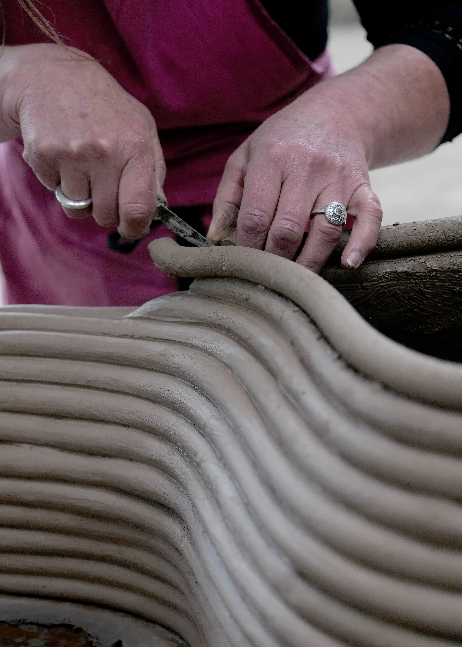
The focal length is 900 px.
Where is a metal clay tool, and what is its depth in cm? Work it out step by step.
Location: (165, 220)
Opposite edges: (107, 238), (232, 243)
Span in pixels = √((232 − 107)² + (243 − 238)²) = 125 px
Actual span ≈ 7.3 cm
Distance = focal length × actual span / span in pixels = 900 × 7.3 / 125 = 52.6 cm
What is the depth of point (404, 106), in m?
0.551
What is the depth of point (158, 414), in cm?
46.2
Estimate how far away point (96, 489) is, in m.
0.478
